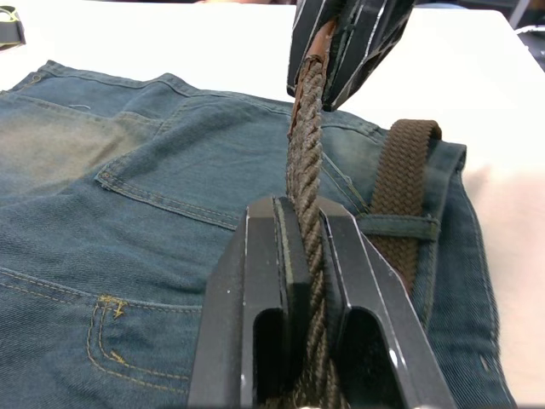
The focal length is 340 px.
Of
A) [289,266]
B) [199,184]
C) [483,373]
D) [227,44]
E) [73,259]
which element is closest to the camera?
[289,266]

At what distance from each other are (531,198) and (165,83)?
36.7 cm

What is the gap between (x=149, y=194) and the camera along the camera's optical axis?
25.6 centimetres

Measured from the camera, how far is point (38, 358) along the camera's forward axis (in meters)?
0.17

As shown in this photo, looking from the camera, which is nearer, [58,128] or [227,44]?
[58,128]

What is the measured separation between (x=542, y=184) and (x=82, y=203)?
35.4cm

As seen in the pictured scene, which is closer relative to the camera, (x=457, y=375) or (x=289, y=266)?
(x=289, y=266)

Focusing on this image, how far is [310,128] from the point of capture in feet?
0.28

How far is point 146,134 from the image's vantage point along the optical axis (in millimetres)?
317

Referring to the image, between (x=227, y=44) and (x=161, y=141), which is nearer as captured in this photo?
(x=161, y=141)

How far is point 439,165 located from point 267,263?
21.9 cm

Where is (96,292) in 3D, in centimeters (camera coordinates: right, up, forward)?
(-10.2, -5.2, 19.4)

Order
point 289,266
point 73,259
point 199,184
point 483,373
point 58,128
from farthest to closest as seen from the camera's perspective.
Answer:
1. point 58,128
2. point 199,184
3. point 73,259
4. point 483,373
5. point 289,266

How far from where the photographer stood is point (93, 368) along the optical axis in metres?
0.17

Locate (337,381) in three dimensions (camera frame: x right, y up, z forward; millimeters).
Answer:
(12, -32, 60)

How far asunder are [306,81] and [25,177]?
0.29 meters

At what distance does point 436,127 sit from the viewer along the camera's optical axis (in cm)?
24.7

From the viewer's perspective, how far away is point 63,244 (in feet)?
0.73

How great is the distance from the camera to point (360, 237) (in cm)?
6.9

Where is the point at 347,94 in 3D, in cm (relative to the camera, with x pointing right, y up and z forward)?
(2.6, 3.8, 11.6)

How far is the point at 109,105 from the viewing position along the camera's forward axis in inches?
14.40

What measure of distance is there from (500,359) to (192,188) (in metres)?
0.22
